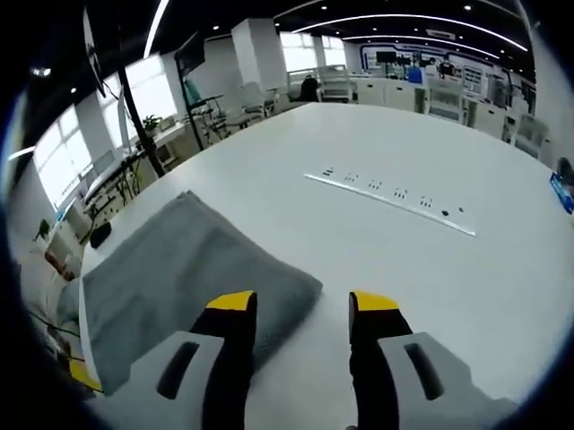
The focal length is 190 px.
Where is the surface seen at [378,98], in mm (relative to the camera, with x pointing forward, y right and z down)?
(1982, 1056, -1415)

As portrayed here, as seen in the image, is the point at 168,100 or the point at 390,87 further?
the point at 168,100

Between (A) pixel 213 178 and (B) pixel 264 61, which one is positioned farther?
(B) pixel 264 61

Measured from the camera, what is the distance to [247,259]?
0.682 feet

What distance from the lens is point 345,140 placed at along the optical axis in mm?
423

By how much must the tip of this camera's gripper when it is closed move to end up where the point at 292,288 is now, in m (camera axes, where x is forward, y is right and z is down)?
(0.044, -0.015, 0.021)

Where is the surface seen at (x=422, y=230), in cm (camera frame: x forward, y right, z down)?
(19.1, 15.1, 2.6)

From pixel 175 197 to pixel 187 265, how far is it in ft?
0.752

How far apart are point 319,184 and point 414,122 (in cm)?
46.6

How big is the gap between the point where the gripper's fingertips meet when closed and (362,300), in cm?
4.6

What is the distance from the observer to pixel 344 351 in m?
0.118

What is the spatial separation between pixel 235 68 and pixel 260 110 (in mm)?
2261

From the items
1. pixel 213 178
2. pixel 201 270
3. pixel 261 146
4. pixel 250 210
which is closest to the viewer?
pixel 201 270

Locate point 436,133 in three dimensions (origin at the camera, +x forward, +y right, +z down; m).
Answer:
(0.403, 0.398, -0.214)

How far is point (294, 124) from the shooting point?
0.597m

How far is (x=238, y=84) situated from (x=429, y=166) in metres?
4.997

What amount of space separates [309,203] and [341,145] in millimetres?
205

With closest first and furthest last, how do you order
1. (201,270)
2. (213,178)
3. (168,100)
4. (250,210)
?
(201,270)
(250,210)
(213,178)
(168,100)

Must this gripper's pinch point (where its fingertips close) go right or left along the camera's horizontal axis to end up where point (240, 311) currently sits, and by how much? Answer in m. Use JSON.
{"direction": "left", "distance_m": 0.038}

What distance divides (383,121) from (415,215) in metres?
0.430

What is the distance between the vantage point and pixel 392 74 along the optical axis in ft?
12.959

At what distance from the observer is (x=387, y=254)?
18.1 centimetres

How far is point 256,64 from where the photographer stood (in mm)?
3080

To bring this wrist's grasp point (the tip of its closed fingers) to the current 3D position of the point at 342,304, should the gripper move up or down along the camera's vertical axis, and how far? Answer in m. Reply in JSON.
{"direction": "down", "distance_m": 0.030}

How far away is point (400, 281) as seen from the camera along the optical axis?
0.154 meters

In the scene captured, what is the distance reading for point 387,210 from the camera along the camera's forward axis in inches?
8.98

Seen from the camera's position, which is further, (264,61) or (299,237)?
(264,61)
